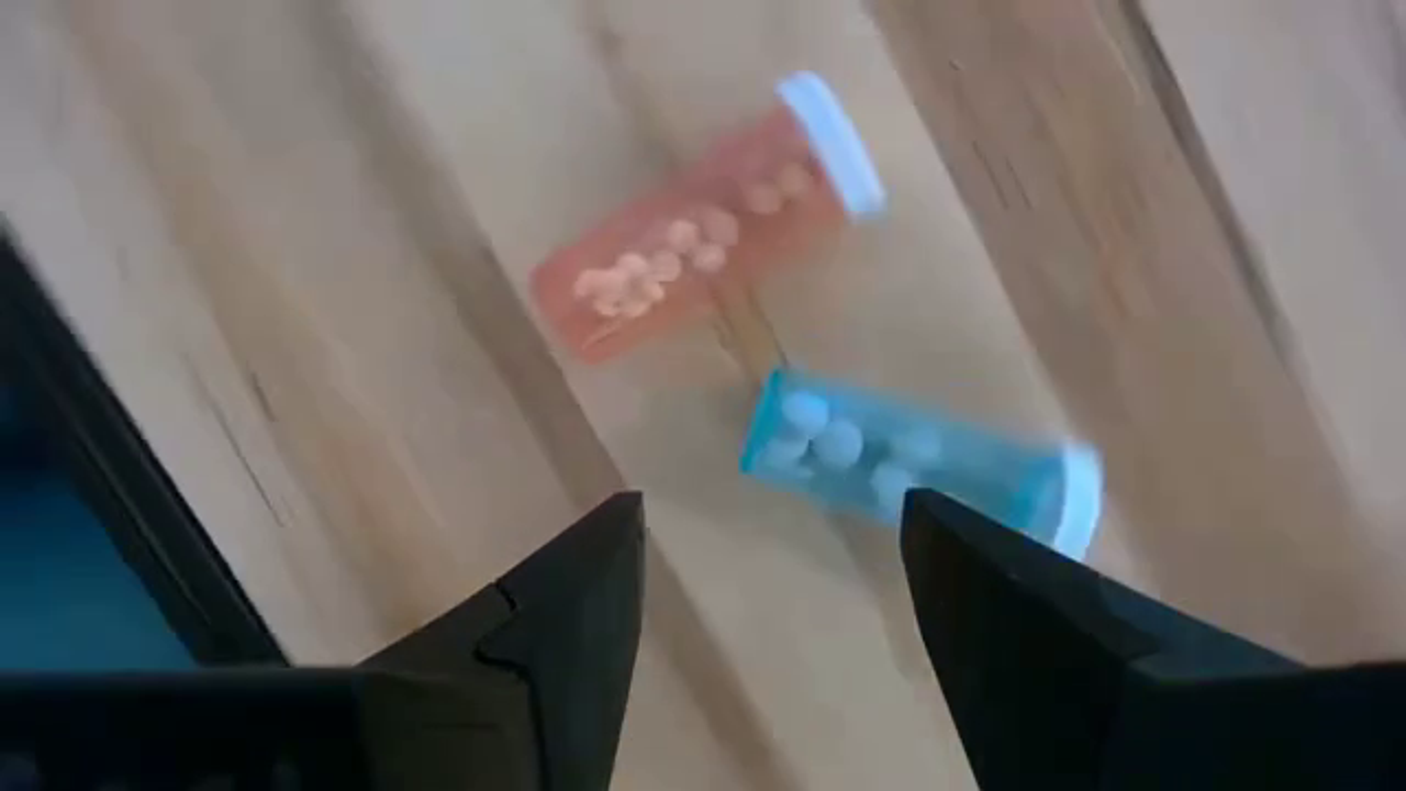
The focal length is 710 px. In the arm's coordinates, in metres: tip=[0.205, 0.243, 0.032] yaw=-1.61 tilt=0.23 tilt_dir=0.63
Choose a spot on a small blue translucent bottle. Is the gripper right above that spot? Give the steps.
Small blue translucent bottle: at (846, 447)
Spot straight below the gripper: (793, 455)
Gap right in the picture ≈ 0.010 m
Gap up in the picture ≈ 0.002 m
Picture right, in the arm's axes = (cos(yaw), sin(yaw)) = (cos(-1.61), sin(-1.61)) = (-0.039, -0.999)
Picture up, in the arm's axes = (-sin(yaw), cos(yaw)) = (0.999, -0.039)
Move = gap right × picture right + gap up × picture up = 0.010 × (-0.039, -0.999) + 0.002 × (0.999, -0.039) = (0.002, -0.010) m
Goal = tip + move = (0.205, 0.243) + (0.002, -0.010) = (0.207, 0.233) m
Length of the move = √(0.002² + (-0.010)²) = 0.010 m
Lined up (within 0.02 m)? 0.010 < 0.02, so yes
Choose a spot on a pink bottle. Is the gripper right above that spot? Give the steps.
Pink bottle: at (778, 187)
Spot straight below the gripper: (793, 455)
Gap right in the picture ≈ -0.005 m
Gap up in the picture ≈ 0.053 m
Picture right, in the arm's axes = (cos(yaw), sin(yaw)) = (cos(-1.61), sin(-1.61)) = (-0.039, -0.999)
Picture up, in the arm's axes = (-sin(yaw), cos(yaw)) = (0.999, -0.039)
Move = gap right × picture right + gap up × picture up = -0.005 × (-0.039, -0.999) + 0.053 × (0.999, -0.039) = (0.053, 0.003) m
Goal = tip + move = (0.205, 0.243) + (0.053, 0.003) = (0.258, 0.246) m
Length of the move = √(0.053² + 0.003²) = 0.053 m
Lined up (within 0.02 m)? 0.053 ≥ 0.02, so no
